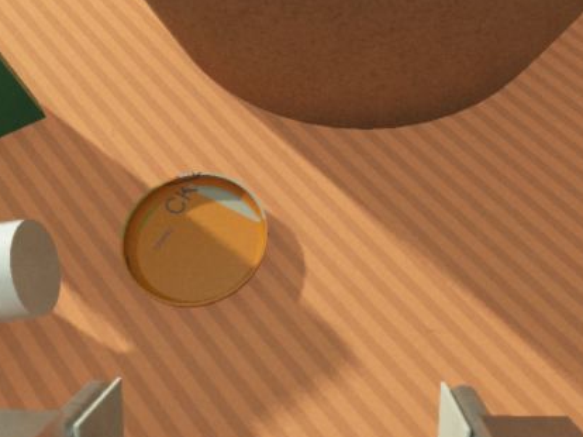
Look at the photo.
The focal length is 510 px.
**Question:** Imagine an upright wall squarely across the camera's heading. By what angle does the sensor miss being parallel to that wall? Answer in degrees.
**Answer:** 64°

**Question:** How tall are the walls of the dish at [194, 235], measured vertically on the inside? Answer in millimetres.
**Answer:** 7 millimetres

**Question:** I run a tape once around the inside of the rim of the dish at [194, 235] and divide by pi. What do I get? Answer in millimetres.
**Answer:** 51 millimetres

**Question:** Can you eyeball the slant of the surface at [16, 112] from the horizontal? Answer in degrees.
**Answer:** 90°

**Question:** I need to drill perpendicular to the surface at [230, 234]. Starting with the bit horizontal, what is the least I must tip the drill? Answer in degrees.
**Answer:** 90°

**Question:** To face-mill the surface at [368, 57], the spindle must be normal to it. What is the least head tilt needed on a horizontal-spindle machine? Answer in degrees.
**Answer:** 14°

